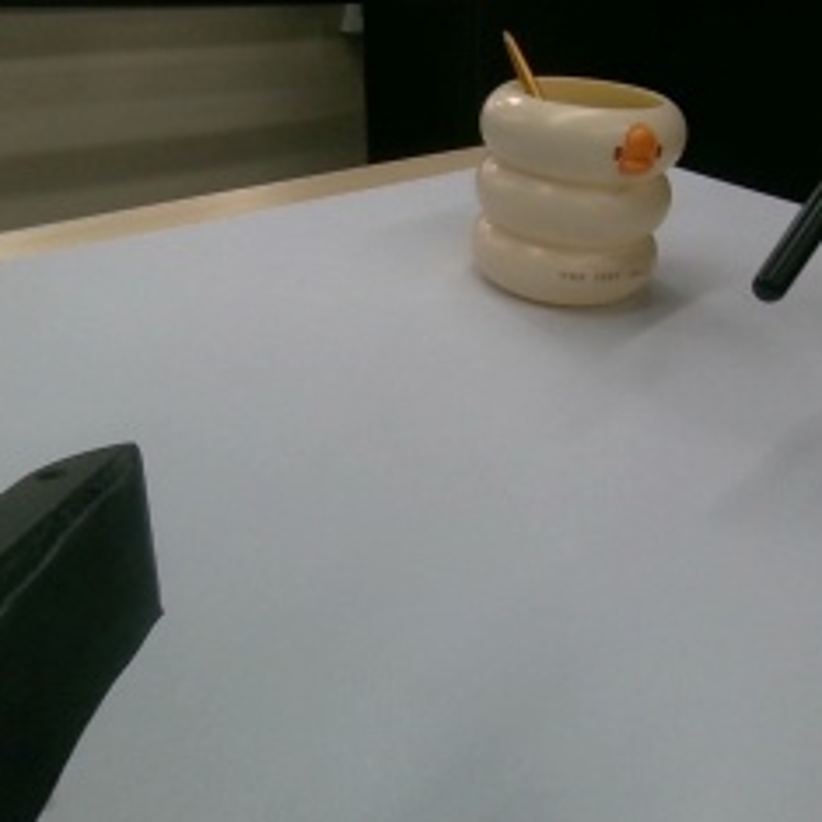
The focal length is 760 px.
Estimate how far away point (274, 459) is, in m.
0.270
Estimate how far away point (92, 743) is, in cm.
17.6
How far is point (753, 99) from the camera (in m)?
1.005
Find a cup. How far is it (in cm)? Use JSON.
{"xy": [582, 145], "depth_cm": 34.3}
